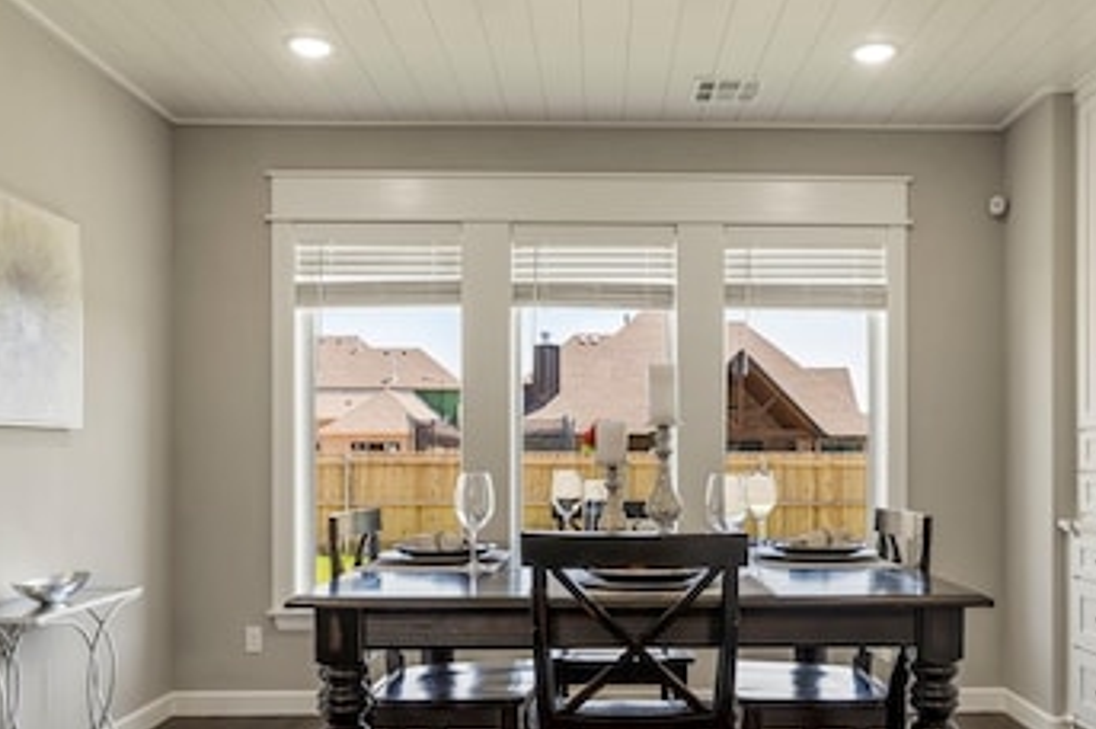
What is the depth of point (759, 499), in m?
2.90
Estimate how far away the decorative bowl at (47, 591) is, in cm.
335.4
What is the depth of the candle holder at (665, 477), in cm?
277.8
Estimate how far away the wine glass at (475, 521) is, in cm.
275.8
